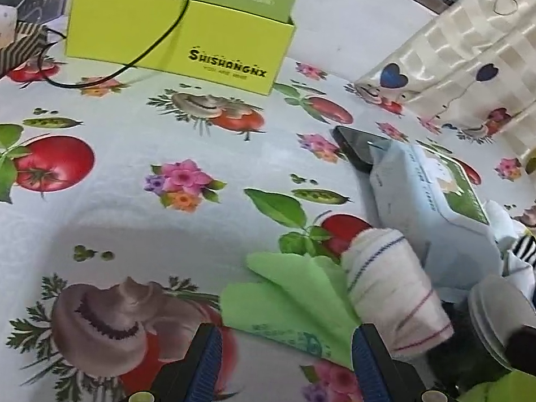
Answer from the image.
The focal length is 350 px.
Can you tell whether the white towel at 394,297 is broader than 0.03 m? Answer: Yes.
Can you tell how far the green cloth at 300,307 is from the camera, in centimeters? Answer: 19.9 cm.
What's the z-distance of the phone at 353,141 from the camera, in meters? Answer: 0.370 m.
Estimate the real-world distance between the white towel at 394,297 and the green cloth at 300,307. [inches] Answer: 2.1 in.
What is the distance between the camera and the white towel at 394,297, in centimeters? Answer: 18.4 cm.
